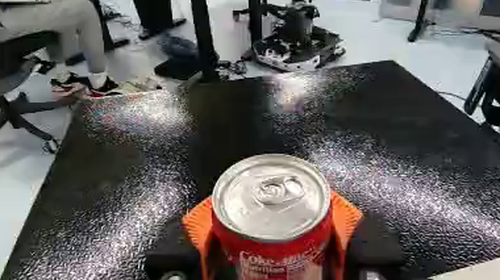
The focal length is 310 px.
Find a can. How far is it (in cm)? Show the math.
Location: (271, 199)
Opposite edges: (224, 249), (324, 249)
Size in pixels = 324 − 224 = 100 px
True size ≈ 4.3 cm
Depth = focal length × true size / size in pixels = 310 × 4.3 / 100 = 13.3 cm
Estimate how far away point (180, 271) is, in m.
0.125
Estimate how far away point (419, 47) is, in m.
2.664
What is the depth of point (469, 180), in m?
0.290
